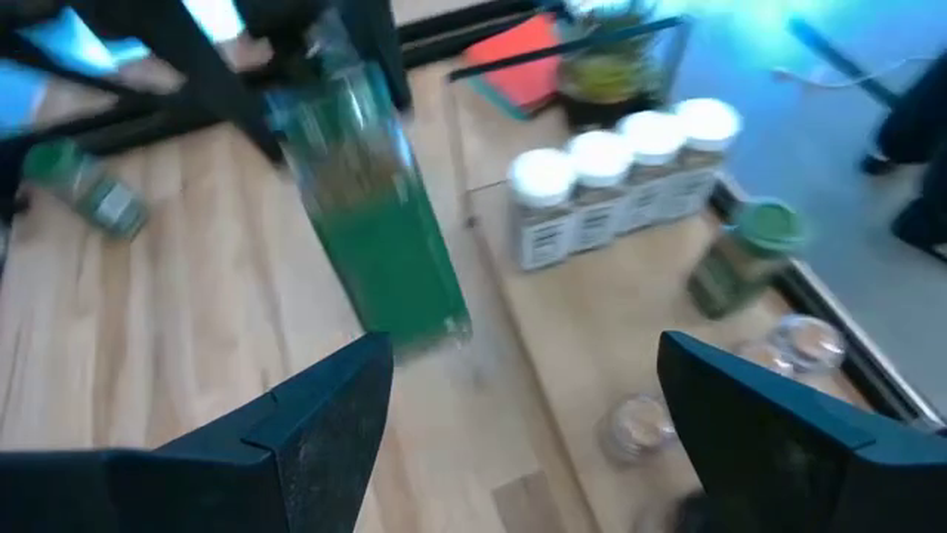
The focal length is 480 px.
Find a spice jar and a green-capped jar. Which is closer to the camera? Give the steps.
Spice jar: at (540, 176), depth ≈ 34.1 cm
Green-capped jar: at (64, 171), depth ≈ 43.9 cm
Depths: 34.1 < 43.9
Closer: spice jar
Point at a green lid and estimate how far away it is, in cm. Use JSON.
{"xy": [771, 228], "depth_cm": 30.9}
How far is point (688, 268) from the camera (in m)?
0.418
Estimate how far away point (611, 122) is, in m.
0.539
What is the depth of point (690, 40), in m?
1.891
